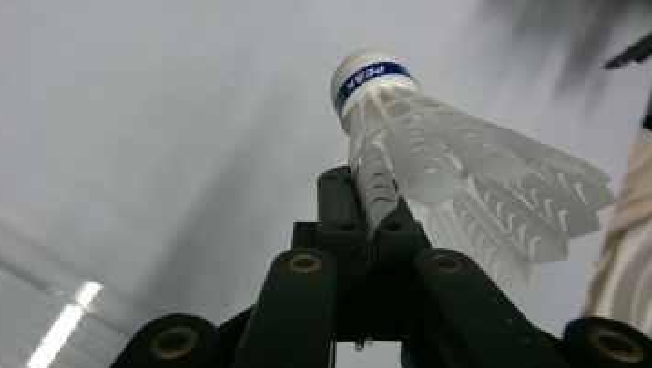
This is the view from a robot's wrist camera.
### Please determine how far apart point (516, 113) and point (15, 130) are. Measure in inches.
about 14.3 in

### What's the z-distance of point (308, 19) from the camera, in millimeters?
about 312 mm

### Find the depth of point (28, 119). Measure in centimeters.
about 26.4 cm

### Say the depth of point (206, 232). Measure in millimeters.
about 261 mm

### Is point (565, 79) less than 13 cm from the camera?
no

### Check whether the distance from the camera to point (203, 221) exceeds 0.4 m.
no

